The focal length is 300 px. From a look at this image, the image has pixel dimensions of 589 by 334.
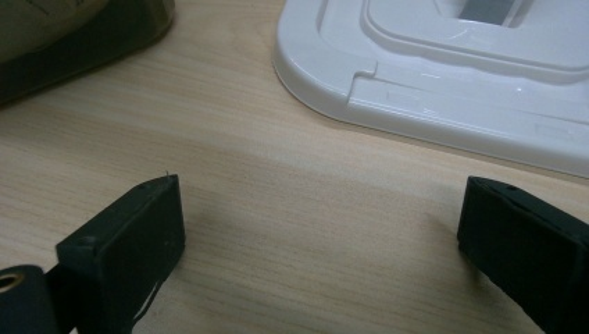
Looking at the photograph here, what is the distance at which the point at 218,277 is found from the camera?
0.093 m

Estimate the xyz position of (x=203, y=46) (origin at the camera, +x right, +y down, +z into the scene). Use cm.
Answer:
(-4.2, -5.6, 14.0)

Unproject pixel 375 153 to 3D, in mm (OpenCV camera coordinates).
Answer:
(31, -5, 114)

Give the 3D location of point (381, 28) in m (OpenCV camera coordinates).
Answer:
(0.038, -0.060, 0.131)

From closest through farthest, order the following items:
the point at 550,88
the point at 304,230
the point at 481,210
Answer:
1. the point at 481,210
2. the point at 304,230
3. the point at 550,88

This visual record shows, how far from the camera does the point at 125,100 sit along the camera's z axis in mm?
125

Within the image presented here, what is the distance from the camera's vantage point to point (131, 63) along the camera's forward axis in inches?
5.32

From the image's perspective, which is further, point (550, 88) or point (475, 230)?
point (550, 88)

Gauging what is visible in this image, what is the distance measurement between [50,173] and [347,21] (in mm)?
135

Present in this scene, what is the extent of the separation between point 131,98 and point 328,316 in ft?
0.371

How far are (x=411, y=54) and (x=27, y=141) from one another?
0.524 feet

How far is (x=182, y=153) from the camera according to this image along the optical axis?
4.47 inches

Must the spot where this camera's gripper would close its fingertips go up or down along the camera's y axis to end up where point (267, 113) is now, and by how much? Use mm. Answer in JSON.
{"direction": "up", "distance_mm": 28}

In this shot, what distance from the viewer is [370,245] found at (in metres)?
0.098

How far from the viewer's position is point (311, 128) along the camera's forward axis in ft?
0.390

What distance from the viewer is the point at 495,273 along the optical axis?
2.94 inches

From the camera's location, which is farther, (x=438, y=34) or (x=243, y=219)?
(x=438, y=34)

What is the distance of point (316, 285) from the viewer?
0.302ft

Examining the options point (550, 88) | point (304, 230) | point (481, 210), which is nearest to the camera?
point (481, 210)

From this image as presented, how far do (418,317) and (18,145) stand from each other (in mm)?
154

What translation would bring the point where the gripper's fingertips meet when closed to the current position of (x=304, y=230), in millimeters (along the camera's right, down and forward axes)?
(-5, 14, -12)

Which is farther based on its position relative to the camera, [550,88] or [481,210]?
[550,88]

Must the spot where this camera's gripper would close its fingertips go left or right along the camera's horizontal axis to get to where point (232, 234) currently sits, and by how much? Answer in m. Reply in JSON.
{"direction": "left", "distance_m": 0.029}

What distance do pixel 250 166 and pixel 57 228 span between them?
6.7 cm

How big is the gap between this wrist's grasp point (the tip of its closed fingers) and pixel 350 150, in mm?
18

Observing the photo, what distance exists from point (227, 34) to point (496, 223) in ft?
0.435

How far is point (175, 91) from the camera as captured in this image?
0.418 feet
